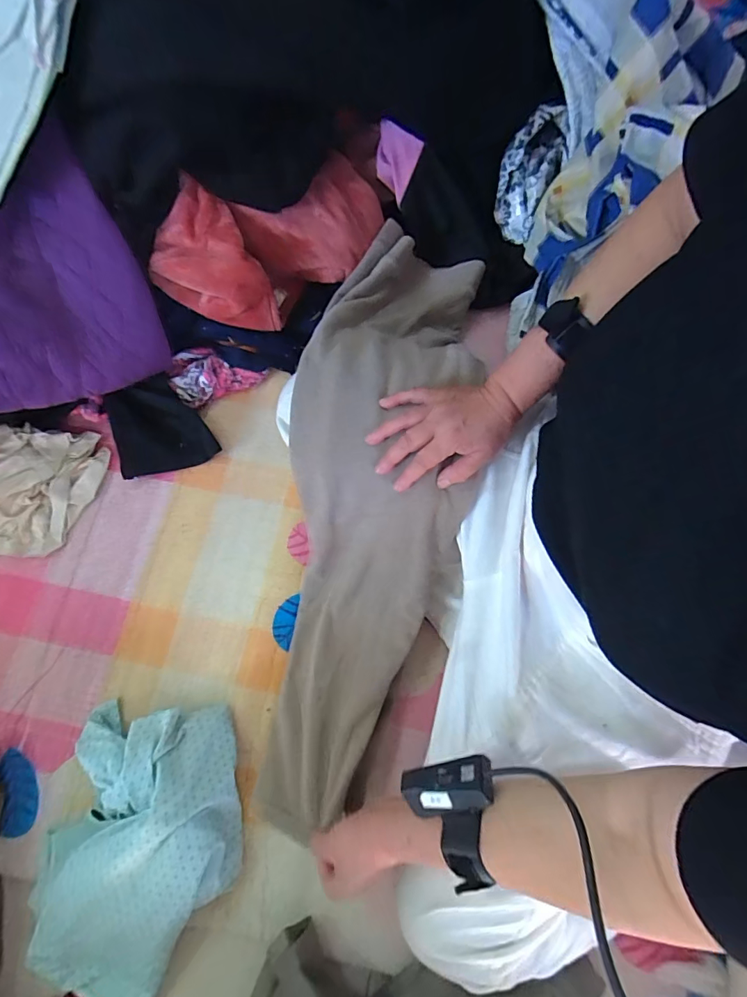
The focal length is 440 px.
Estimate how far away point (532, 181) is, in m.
0.60
